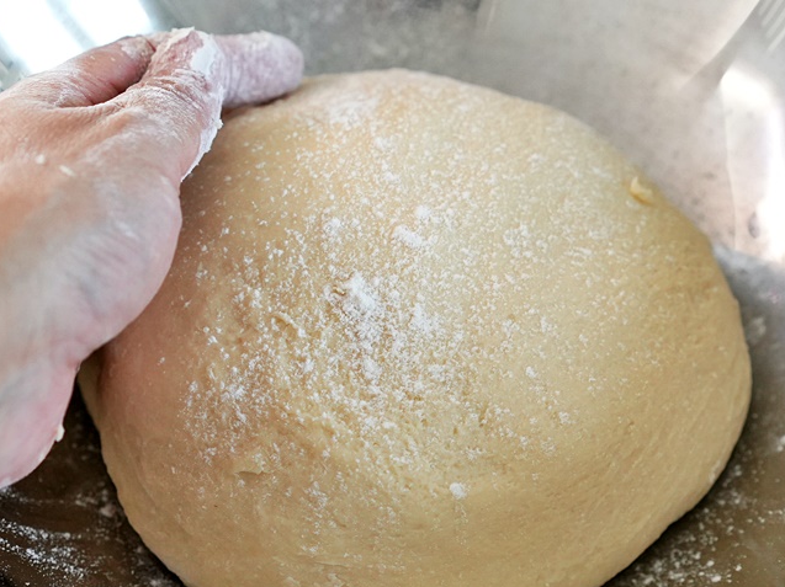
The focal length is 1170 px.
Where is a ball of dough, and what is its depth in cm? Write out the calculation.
Location: (417, 367)
Edges: (101, 431), (732, 303)
Size in the image = sqrt((732 - 101)^2 + (431 - 303)^2) = 644 px
True size: about 23.5 cm
Depth = focal length * true size / size in the image = 1170 * 23.5 / 644 = 42.7 cm
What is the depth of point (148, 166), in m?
0.38
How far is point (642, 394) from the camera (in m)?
0.43
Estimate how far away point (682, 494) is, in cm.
45.3
